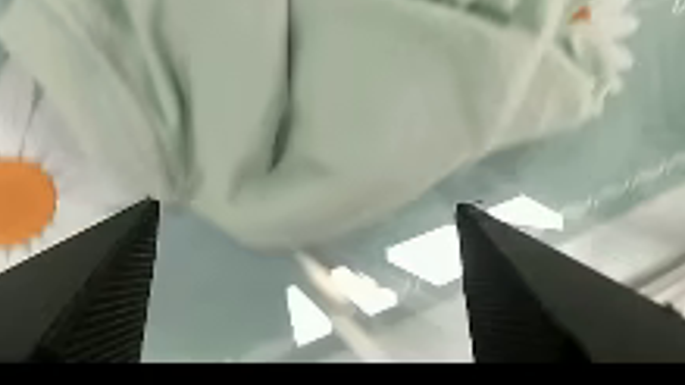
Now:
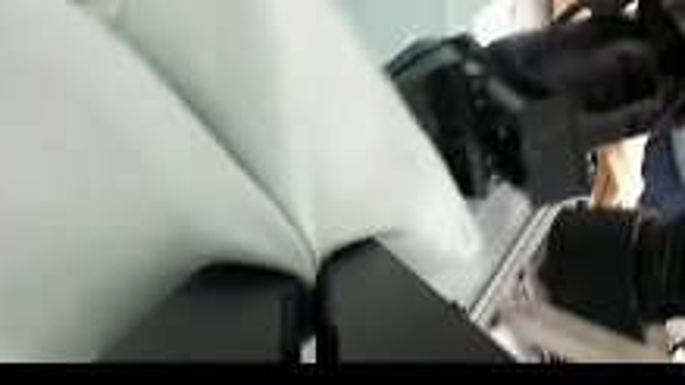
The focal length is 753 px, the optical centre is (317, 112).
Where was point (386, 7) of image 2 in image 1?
out of view
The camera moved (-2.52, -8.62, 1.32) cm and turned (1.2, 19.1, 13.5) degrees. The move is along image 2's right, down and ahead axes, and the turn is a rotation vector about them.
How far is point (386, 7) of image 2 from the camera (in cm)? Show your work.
In image 1: out of view, so can't triangulate
Estimated depth ≈ 47.3 cm
